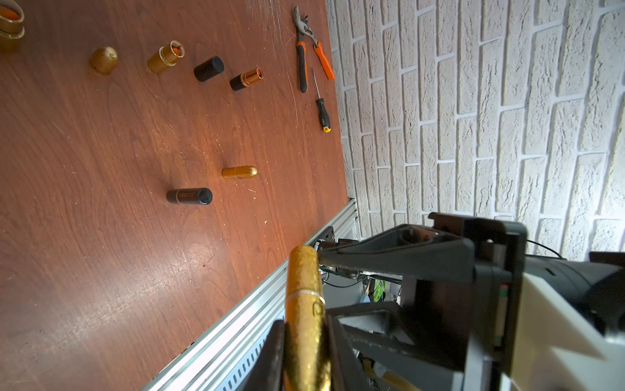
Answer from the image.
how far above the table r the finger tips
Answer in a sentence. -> The fingertips are 279 millimetres off the table.
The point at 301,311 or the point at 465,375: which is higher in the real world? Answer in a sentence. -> The one that's higher is the point at 465,375.
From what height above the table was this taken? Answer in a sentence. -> The lens's height over the table is 333 millimetres.
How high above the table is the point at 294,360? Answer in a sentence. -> Relative to the table, the height of the point at 294,360 is 289 millimetres.
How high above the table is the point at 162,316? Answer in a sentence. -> The point at 162,316 is 0 millimetres above the table.
